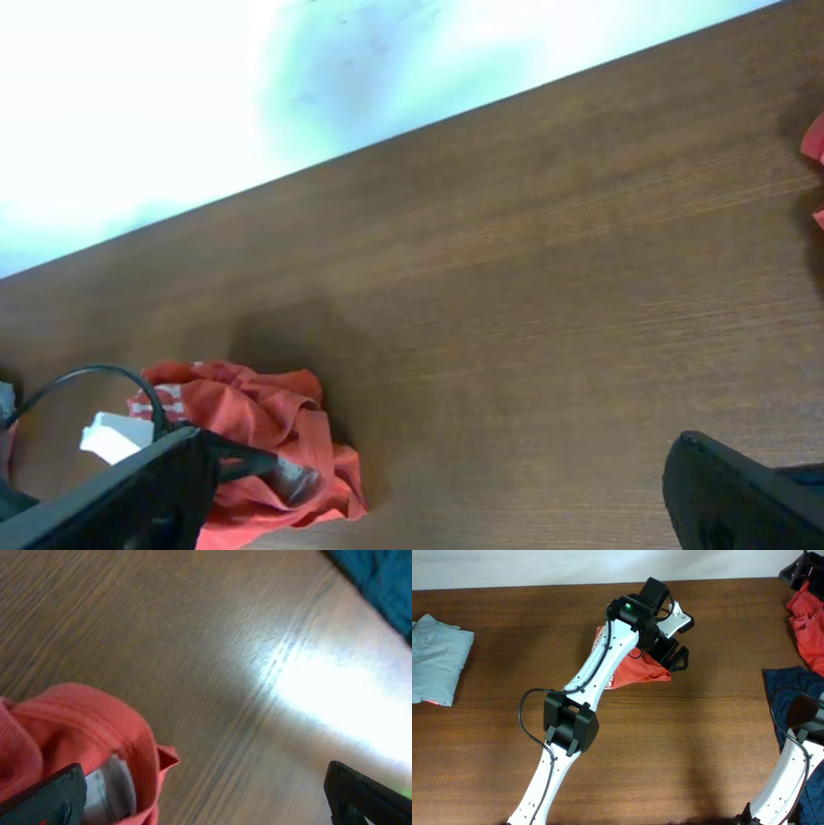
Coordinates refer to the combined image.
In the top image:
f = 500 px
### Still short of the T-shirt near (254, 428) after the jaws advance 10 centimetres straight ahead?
Yes.

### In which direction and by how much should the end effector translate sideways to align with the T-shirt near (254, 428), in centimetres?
15.7 centimetres to the left.

